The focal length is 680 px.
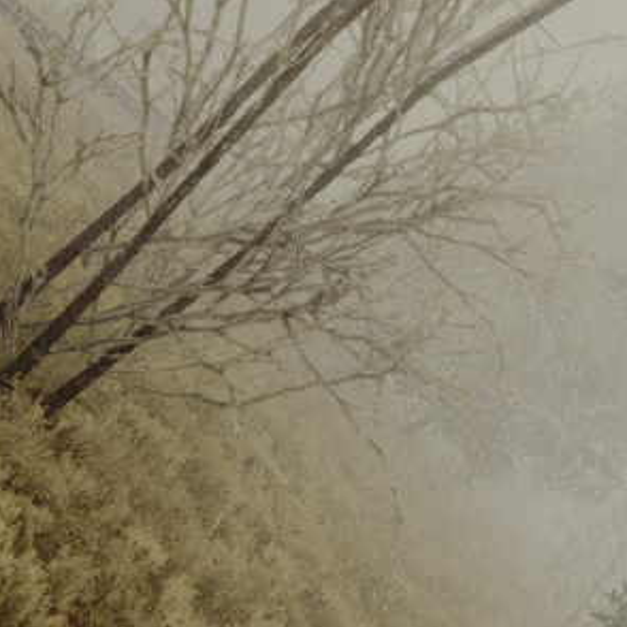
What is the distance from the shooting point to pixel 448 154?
10.4m

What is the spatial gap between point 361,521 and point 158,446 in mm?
7077

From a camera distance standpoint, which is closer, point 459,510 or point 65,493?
point 65,493

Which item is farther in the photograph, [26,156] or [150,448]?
[26,156]

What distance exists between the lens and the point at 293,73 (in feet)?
15.4

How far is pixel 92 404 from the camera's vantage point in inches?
290

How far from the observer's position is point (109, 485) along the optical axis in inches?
247

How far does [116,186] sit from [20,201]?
543 centimetres

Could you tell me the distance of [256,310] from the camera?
5479 millimetres

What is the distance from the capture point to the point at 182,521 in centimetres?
721

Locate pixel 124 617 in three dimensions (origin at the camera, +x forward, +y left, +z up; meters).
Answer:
(5.32, 1.39, -2.12)

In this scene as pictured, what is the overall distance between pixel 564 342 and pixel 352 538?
12.5m

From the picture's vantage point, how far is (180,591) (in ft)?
19.2

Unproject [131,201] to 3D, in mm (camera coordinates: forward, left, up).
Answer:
(6105, 1697, 1052)

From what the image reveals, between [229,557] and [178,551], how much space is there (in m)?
0.83

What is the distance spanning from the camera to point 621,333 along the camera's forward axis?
2578 centimetres

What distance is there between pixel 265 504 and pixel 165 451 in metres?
2.35

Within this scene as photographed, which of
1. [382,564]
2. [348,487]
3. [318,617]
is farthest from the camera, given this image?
[348,487]

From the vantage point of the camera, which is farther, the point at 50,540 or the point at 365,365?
the point at 365,365

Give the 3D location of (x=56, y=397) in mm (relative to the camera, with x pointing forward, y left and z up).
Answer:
(6183, 2321, -711)

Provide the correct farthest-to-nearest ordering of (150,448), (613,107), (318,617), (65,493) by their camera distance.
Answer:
(613,107), (318,617), (150,448), (65,493)

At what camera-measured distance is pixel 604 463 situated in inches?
988
